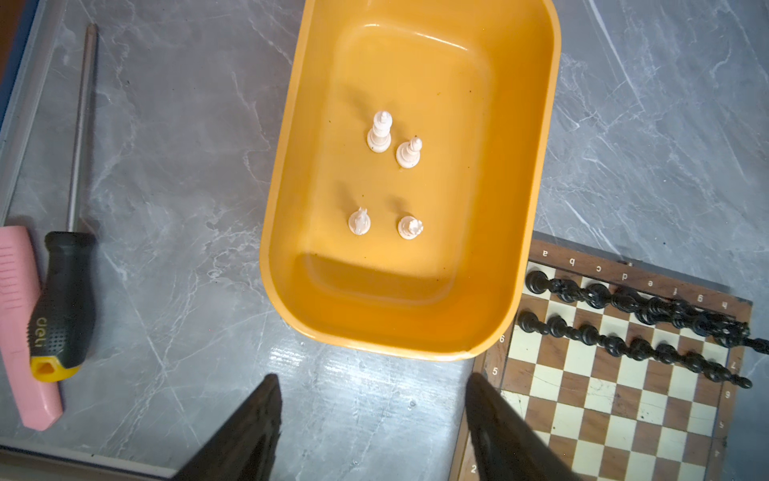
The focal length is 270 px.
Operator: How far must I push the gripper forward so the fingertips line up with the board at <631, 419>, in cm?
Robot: Estimated 7.8 cm.
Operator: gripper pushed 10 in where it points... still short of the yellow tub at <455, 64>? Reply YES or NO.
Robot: NO
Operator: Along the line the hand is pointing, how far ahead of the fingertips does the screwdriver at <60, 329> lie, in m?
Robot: Something like 0.079 m.
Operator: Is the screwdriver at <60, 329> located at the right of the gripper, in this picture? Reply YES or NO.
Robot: NO
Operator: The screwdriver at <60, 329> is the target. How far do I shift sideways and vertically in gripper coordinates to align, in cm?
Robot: It's 21.4 cm left and 4.9 cm down in the gripper's frame.
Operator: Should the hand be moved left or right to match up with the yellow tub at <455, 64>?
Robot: I'd say right.
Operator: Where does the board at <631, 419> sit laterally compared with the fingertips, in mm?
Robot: Should be 224 mm right.
